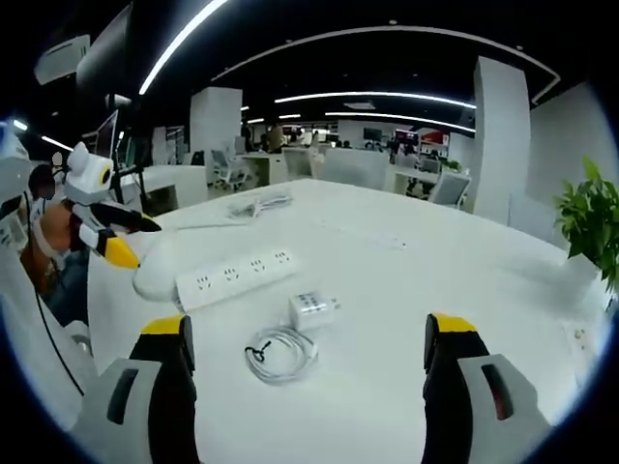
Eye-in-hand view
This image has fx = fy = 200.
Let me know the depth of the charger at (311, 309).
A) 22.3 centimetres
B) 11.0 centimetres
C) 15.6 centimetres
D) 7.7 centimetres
A
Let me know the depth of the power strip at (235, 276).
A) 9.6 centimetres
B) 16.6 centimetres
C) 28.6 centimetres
C
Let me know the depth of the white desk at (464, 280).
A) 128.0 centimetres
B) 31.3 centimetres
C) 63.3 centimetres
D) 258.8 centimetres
B
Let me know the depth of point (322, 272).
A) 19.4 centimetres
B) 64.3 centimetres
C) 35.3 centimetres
C
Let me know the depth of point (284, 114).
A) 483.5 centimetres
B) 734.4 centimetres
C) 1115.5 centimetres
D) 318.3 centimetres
A
